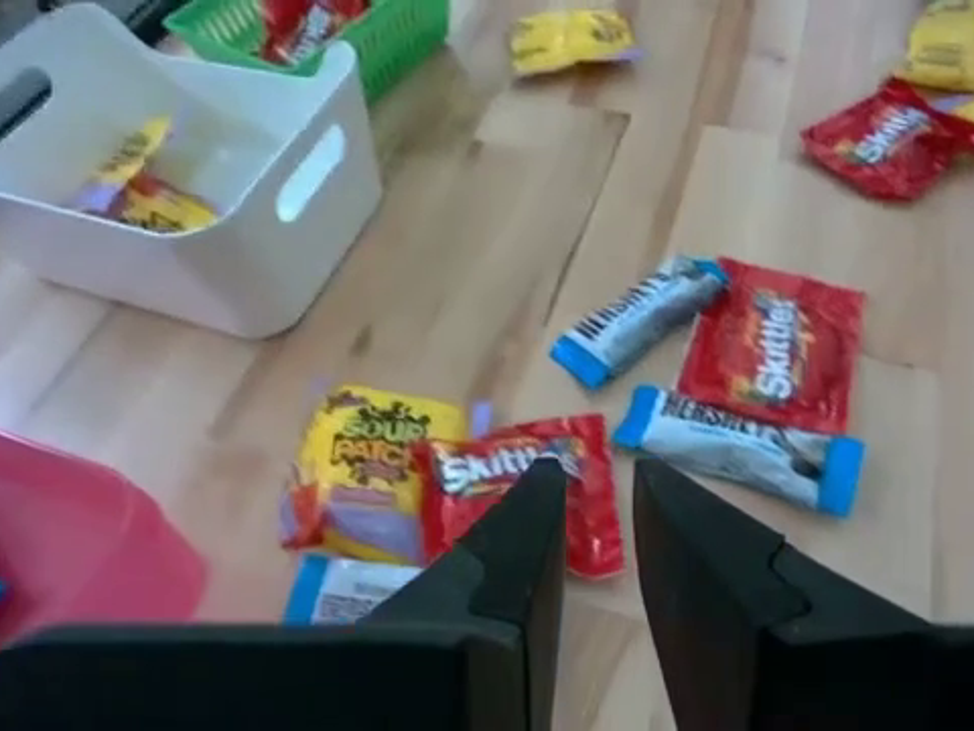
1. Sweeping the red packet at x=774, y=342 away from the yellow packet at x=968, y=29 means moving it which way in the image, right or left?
left
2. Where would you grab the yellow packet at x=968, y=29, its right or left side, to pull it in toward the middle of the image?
left
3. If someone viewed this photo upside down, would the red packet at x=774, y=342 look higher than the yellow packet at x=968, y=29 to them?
yes
